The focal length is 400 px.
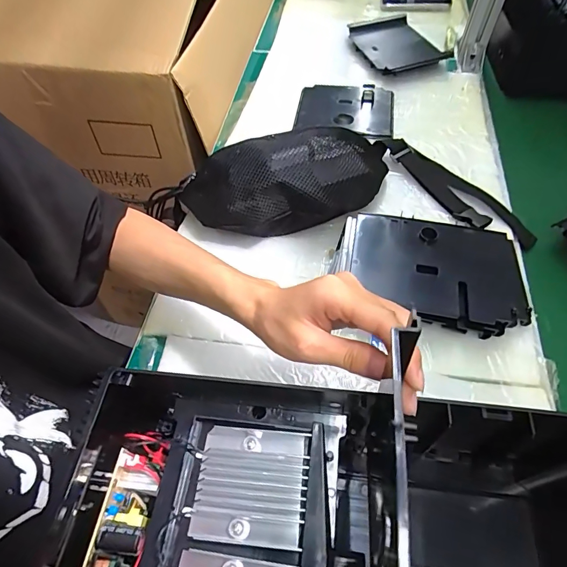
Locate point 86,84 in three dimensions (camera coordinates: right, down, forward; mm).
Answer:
(-288, -292, 588)

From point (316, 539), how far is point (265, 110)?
1.304m

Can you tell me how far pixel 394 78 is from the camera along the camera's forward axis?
72.2 cm

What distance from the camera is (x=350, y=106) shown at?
0.676 metres

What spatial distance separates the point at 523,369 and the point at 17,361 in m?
0.455

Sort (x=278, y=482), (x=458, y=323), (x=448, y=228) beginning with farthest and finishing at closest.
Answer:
(x=448, y=228)
(x=458, y=323)
(x=278, y=482)

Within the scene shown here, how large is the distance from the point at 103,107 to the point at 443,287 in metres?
0.554

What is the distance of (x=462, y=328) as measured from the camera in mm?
414

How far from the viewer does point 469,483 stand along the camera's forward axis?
34.4 centimetres

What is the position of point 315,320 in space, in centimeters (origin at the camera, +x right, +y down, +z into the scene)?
(2.1, 2.4, 26.1)

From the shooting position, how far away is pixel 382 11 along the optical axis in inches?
35.14

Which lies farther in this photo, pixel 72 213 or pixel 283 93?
pixel 283 93

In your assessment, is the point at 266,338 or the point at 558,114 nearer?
the point at 266,338

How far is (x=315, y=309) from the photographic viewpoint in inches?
10.06

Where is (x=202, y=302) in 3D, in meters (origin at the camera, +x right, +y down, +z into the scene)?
(-0.071, 0.016, 0.353)

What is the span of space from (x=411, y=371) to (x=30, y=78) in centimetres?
67.3

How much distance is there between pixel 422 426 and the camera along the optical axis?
30.0cm

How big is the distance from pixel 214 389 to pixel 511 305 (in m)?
0.311

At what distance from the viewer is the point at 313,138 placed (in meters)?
0.513

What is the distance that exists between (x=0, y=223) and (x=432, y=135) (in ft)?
1.906

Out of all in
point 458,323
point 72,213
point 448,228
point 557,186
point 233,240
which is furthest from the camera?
point 557,186

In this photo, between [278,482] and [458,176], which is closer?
[278,482]

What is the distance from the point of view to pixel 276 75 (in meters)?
1.247
